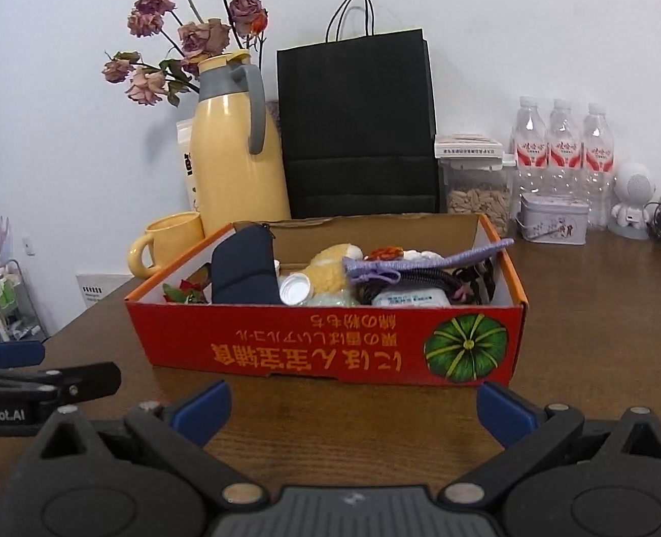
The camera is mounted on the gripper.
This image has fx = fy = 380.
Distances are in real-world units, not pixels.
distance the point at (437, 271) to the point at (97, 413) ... 31.5 centimeters
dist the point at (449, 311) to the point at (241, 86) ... 43.5 centimeters
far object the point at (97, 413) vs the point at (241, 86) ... the point at (241, 86)
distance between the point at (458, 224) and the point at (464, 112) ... 29.7 centimeters
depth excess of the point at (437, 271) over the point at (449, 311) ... 6.8 centimeters
